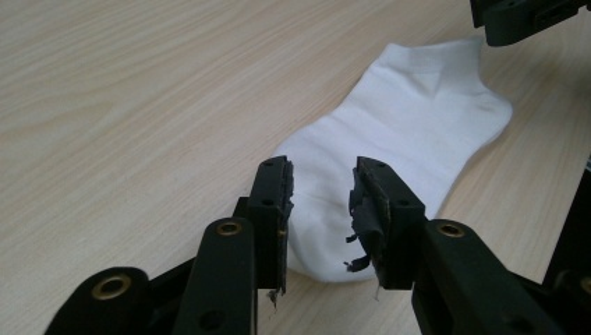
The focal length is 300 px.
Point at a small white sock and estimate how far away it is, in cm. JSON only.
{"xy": [420, 115], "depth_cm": 20.0}
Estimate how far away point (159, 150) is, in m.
0.166
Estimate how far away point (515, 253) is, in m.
0.156
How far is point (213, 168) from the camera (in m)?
0.164
